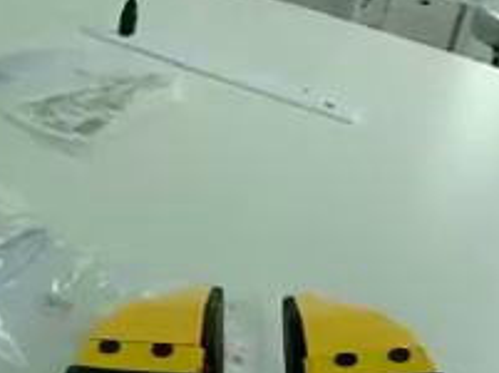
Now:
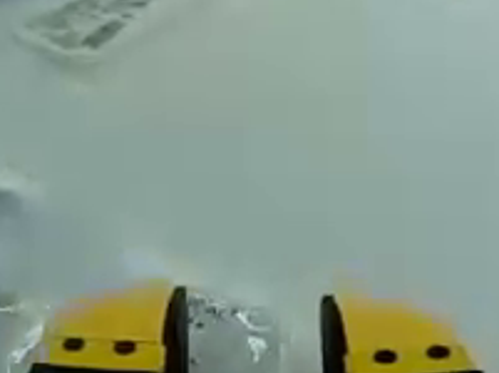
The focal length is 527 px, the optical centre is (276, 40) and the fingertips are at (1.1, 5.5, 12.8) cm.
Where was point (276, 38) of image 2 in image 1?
[222, 146]
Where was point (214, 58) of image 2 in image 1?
[178, 155]
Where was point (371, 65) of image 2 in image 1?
[296, 172]
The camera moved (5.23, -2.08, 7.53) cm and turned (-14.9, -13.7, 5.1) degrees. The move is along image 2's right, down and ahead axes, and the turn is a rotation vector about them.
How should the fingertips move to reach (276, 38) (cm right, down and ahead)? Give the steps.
Match in image 1: (222, 146)
Lens distortion: small
With the camera's turn undone = (222, 146) rotated by (14.9, 13.7, -5.1) degrees = (352, 6)
Parallax in x = 352 - 276 = 76 px
Pixels from centre = 352 - 276 = 76 px
Depth = (focal length * move right - pixels from centre * move ahead) / parallax = (527 * 5.23 - 76 * 7.53) / 76 = (2756.21 - 572.28) / 76 = 2183.93 / 76 = 28.7 cm
Right of the camera = (x - centre x) * depth / focal length = (276 - 276) * 28.7 / 527 = 0.0 cm
Down from the camera = (y - centre y) * depth / focal length = (38 - 40) * 28.7 / 527 = -0.1 cm
From the fingertips = (right, down, depth) - fingertips = (0.0, -0.1, 28.7) - (1.1, 5.5, 12.8) = (-1.1, -5.6, 15.9) cm
Between the fingers? no
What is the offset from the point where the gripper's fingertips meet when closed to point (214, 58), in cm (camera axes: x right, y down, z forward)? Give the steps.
Match in image 1: (178, 155)
Lens distortion: small
With the camera's turn undone = (178, 155) rotated by (14.9, 13.7, -5.1) degrees = (311, 17)
Parallax in x = 311 - 214 = 97 px
Pixels from centre = 311 - 276 = 35 px
Depth = (focal length * move right - pixels from centre * move ahead) / parallax = (527 * 5.23 - 35 * 7.53) / 97 = (2756.21 - 263.55) / 97 = 2492.66 / 97 = 25.7 cm
Right of the camera = (x - centre x) * depth / focal length = (214 - 276) * 25.7 / 527 = -3.0 cm
Down from the camera = (y - centre y) * depth / focal length = (58 - 40) * 25.7 / 527 = 0.9 cm
From the fingertips = (right, down, depth) - fingertips = (-3.0, 0.9, 25.7) - (1.1, 5.5, 12.8) = (-4.1, -4.6, 12.9) cm
Between the fingers? no
